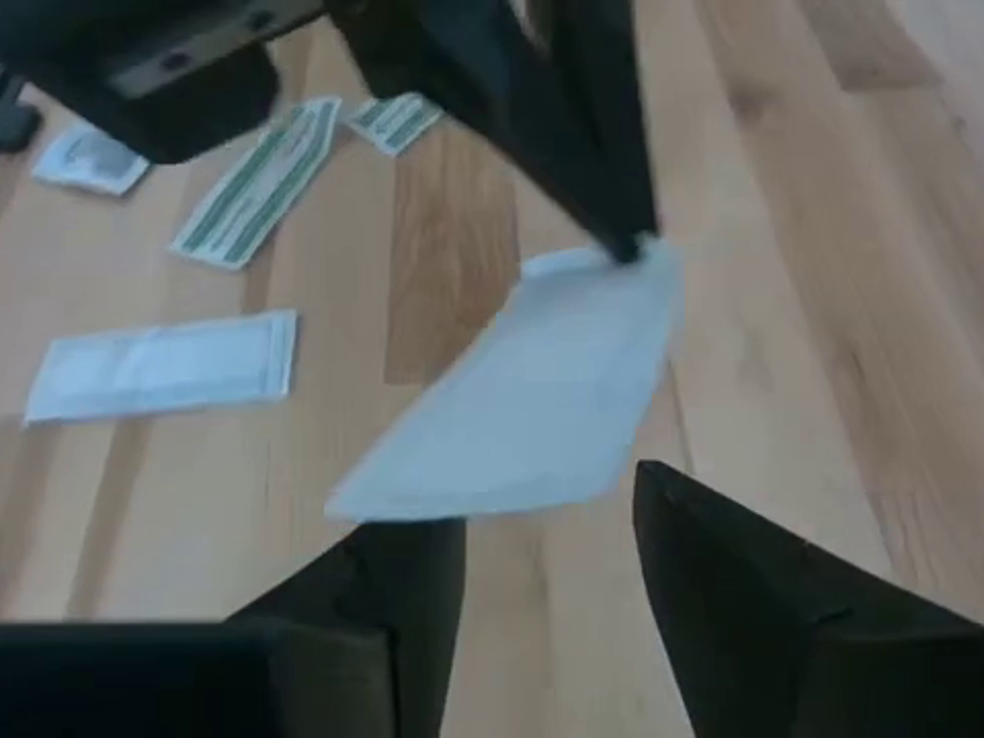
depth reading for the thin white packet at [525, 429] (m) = 0.103
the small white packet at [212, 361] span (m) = 0.091
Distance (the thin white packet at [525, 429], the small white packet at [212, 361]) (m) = 0.157
